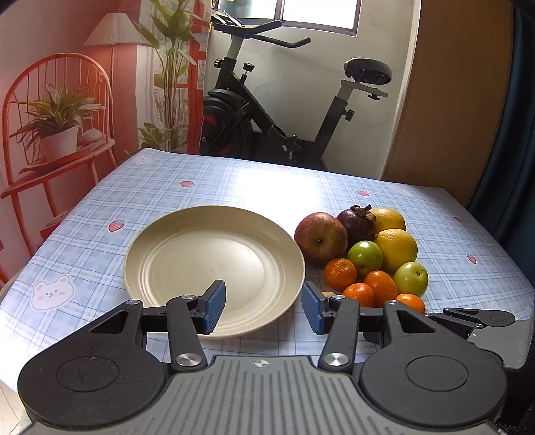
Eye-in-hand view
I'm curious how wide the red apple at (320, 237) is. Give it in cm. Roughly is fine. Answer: 6 cm.
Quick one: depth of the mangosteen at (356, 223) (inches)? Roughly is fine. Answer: 12 in.
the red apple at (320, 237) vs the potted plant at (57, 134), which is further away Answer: The potted plant.
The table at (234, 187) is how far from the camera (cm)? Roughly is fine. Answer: 45 cm.
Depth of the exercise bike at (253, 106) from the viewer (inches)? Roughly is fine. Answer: 44 in.
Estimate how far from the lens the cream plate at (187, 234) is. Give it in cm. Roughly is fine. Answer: 31 cm.
